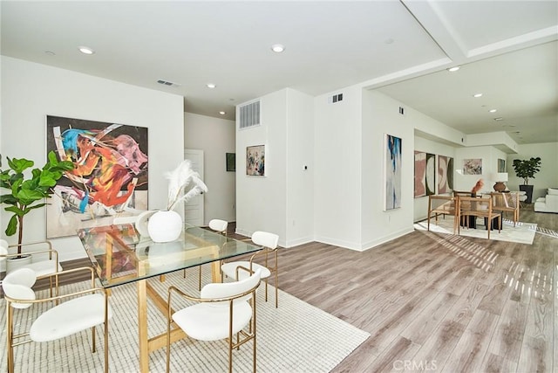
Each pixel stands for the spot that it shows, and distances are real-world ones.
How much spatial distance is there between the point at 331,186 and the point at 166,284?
331cm

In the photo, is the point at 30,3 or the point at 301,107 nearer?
the point at 30,3

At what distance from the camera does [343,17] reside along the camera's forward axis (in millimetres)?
2633

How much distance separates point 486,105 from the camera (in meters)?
5.89

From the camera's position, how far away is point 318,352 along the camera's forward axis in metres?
1.96

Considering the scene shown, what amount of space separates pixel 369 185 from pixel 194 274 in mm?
3353

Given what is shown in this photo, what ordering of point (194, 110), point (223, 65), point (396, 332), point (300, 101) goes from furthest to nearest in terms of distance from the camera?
point (194, 110), point (300, 101), point (223, 65), point (396, 332)

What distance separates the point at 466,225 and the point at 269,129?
5769 millimetres

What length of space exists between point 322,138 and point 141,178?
3522 millimetres

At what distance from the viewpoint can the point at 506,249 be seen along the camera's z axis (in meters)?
4.68

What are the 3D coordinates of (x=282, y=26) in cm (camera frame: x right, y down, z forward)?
(3, -174, 279)

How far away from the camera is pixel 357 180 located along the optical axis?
4605mm

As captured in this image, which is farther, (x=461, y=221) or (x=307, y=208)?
(x=461, y=221)

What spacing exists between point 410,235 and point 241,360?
16.7 feet

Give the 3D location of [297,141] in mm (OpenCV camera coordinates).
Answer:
(367, -871, 5004)

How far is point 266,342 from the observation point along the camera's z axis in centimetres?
208

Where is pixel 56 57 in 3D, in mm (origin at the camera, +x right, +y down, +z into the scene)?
(-3066, -1776, 3518)

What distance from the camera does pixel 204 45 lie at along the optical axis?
322cm

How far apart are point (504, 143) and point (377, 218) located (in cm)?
782

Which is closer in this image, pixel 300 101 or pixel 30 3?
pixel 30 3

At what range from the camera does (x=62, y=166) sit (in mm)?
3301

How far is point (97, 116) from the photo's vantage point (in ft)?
13.8

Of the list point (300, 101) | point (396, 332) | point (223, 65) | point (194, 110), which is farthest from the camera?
point (194, 110)
